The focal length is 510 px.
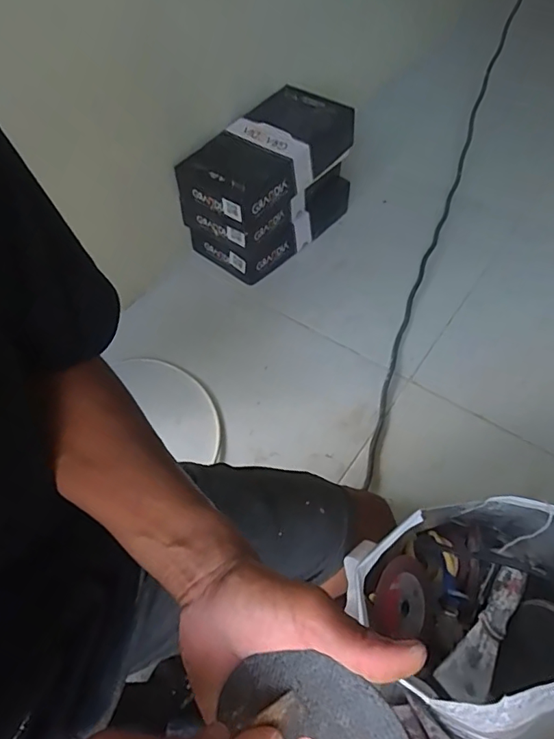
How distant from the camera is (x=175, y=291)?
97.3 centimetres

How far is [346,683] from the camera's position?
242 millimetres

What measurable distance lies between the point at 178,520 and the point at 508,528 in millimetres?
448

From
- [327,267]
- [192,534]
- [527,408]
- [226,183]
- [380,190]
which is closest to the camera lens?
[192,534]

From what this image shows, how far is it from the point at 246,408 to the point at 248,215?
0.313m

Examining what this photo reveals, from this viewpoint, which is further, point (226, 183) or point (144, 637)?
point (226, 183)

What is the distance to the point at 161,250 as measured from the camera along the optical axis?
99.3 centimetres

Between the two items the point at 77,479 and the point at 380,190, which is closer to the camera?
the point at 77,479

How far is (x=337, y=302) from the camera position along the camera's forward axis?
0.949 metres

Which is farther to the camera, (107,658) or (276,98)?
(276,98)

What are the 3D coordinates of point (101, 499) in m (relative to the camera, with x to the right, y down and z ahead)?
(-0.117, 0.086, 0.330)

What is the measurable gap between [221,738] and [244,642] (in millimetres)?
43

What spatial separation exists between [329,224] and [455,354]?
0.368 m

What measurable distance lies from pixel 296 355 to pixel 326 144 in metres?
0.378

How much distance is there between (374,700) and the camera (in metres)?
0.238

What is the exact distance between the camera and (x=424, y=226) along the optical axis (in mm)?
1079

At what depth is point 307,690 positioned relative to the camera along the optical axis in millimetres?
250

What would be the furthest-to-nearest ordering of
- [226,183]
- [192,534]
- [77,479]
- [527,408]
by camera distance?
[527,408], [226,183], [77,479], [192,534]

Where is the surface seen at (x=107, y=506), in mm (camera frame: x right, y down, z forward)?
(-112, 90, 329)

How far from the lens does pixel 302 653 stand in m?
0.250

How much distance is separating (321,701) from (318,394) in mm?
590

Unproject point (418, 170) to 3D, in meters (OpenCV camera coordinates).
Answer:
(0.297, -0.421, 1.112)

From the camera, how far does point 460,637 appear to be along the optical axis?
52.1 cm
